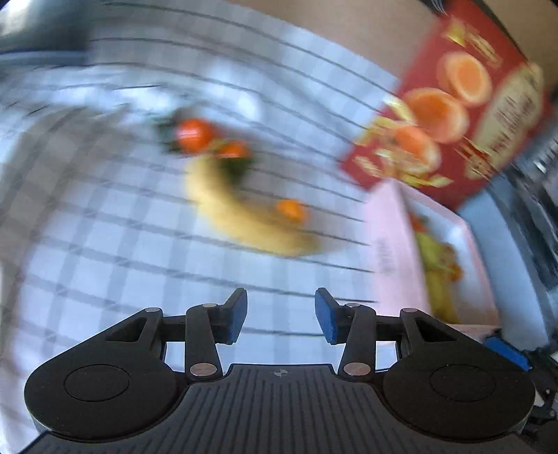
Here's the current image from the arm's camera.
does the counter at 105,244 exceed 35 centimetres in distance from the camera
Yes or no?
no

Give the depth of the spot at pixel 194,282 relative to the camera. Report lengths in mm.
195

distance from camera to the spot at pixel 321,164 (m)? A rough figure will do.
0.37

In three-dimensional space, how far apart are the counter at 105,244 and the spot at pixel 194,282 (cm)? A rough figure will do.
8

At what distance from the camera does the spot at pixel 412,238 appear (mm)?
251

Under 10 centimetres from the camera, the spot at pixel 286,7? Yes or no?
no

